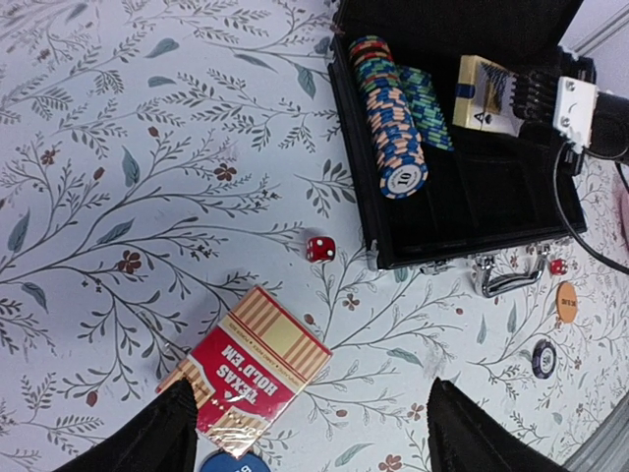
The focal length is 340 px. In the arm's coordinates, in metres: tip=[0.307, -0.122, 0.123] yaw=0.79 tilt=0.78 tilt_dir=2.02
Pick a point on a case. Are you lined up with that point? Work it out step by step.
Case: pixel (484, 201)
Going straight down, the gripper lands at: (260, 365)
Error right in the image ≈ 0.206 m
Error up in the image ≈ 0.130 m
Image right, in the arm's axes = (cos(yaw), sin(yaw)) = (cos(0.79), sin(0.79)) = (0.704, 0.710)
Image up, in the arm's axes = (-sin(yaw), cos(yaw)) = (-0.710, 0.704)
Move = error right × image right + error up × image up = 0.206 × (0.704, 0.710) + 0.130 × (-0.710, 0.704) = (0.053, 0.238) m
Target = tip + move = (0.307, -0.122) + (0.053, 0.238) = (0.360, 0.116) m
Length of the move = √(0.053² + 0.238²) = 0.244 m
Lined up (within 0.02 m)? 0.244 ≥ 0.02, so no
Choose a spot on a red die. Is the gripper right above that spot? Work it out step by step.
Red die: pixel (321, 248)
Going straight down, the gripper lands at: (260, 365)
Error right in the image ≈ 0.041 m
Error up in the image ≈ 0.074 m
Image right, in the arm's axes = (cos(yaw), sin(yaw)) = (cos(0.79), sin(0.79)) = (0.704, 0.710)
Image up, in the arm's axes = (-sin(yaw), cos(yaw)) = (-0.710, 0.704)
Move = error right × image right + error up × image up = 0.041 × (0.704, 0.710) + 0.074 × (-0.710, 0.704) = (-0.024, 0.081) m
Target = tip + move = (0.307, -0.122) + (-0.024, 0.081) = (0.283, -0.041) m
Length of the move = √((-0.024)² + 0.081²) = 0.084 m
Lined up (within 0.02 m)? 0.084 ≥ 0.02, so no
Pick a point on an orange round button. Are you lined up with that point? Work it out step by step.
Orange round button: pixel (566, 294)
Going straight down, the gripper lands at: (260, 365)
Error right in the image ≈ 0.347 m
Error up in the image ≈ 0.037 m
Image right, in the arm's axes = (cos(yaw), sin(yaw)) = (cos(0.79), sin(0.79)) = (0.704, 0.710)
Image up, in the arm's axes = (-sin(yaw), cos(yaw)) = (-0.710, 0.704)
Move = error right × image right + error up × image up = 0.347 × (0.704, 0.710) + 0.037 × (-0.710, 0.704) = (0.218, 0.272) m
Target = tip + move = (0.307, -0.122) + (0.218, 0.272) = (0.525, 0.150) m
Length of the move = √(0.218² + 0.272²) = 0.349 m
Lined up (within 0.02 m)? 0.349 ≥ 0.02, so no
